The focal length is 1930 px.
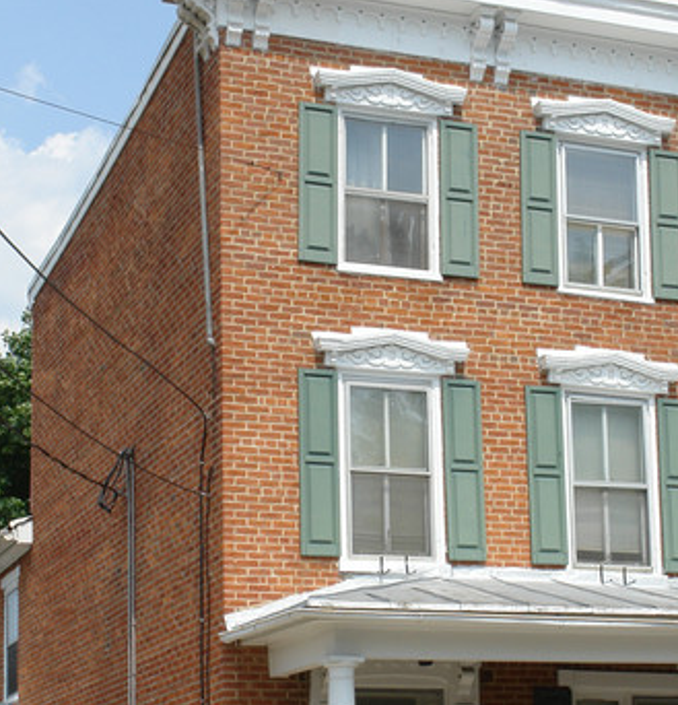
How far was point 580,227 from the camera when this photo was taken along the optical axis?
64.5 ft

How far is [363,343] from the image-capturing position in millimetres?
18317

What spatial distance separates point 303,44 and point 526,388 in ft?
13.0

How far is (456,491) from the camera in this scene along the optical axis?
60.0 ft

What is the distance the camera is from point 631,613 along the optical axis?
16477 mm

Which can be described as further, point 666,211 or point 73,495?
point 73,495

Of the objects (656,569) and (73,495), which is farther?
(73,495)

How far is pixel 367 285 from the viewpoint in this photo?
18582mm

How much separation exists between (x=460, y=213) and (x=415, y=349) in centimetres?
150

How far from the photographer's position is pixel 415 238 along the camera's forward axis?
749 inches

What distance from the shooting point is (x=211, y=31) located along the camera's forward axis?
18.6 meters

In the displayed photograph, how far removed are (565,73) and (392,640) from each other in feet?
21.9

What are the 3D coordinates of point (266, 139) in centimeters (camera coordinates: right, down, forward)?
(-67, -201, 1846)

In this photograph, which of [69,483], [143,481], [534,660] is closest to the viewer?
[534,660]

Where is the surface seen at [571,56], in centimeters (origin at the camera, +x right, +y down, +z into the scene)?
(238, -302, 1978)

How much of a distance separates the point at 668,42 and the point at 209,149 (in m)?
4.96

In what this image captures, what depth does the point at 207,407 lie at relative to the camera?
18.3m

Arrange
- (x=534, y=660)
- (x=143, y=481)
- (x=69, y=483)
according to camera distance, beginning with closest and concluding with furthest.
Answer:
(x=534, y=660) → (x=143, y=481) → (x=69, y=483)

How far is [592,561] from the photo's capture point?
61.9ft

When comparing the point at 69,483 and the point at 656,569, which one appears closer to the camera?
the point at 656,569

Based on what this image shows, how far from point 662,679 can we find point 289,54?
708 cm

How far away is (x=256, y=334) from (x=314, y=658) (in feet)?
11.2

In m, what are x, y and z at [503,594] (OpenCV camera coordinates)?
(1.46, 2.16, 17.04)
